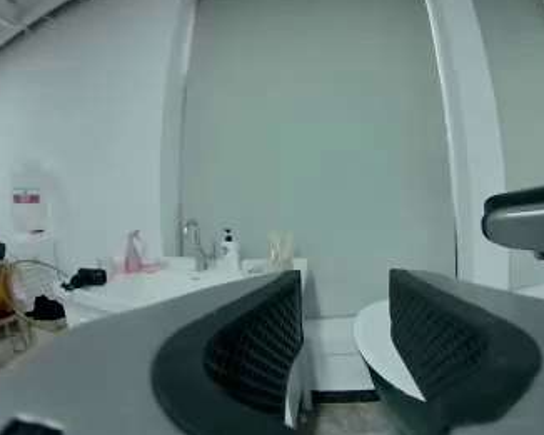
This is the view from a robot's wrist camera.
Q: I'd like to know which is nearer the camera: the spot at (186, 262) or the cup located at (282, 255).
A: The nearer one is the cup located at (282, 255).
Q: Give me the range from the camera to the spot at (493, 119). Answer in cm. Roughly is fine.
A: The spot at (493, 119) sits about 86 cm away.
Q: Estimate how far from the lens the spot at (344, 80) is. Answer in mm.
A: 1195 mm or so.
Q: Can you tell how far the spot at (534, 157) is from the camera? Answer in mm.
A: Around 906 mm.
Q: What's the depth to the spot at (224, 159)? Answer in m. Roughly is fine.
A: Depth: 1.44 m.
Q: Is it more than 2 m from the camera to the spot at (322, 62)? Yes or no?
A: no
